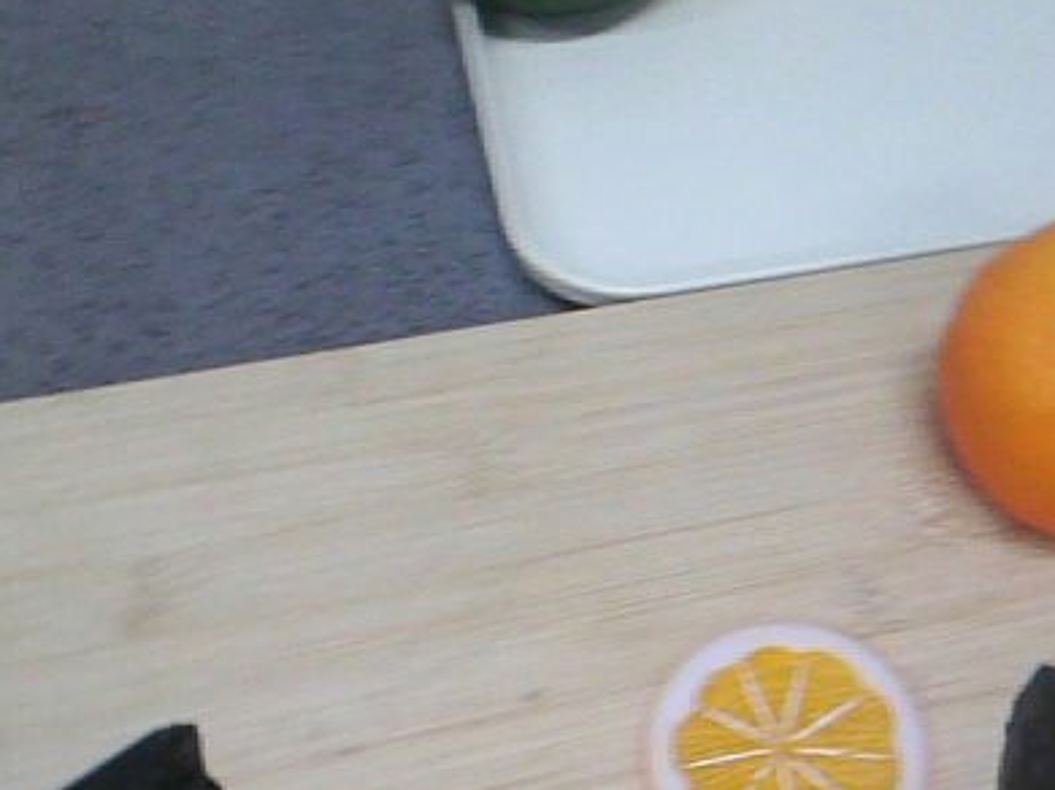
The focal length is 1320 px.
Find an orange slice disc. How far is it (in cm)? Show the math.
Location: (788, 758)
Edge pixels: (650, 758), (926, 758)
Span in the image = 926 - 650 = 276 px
True span ≈ 5.6 cm
Distance from the camera = focal length * true span / span in the image = 1320 * 5.6 / 276 = 26.8 cm
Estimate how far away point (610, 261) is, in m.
0.368
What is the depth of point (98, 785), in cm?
9.2
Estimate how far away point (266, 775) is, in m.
0.263
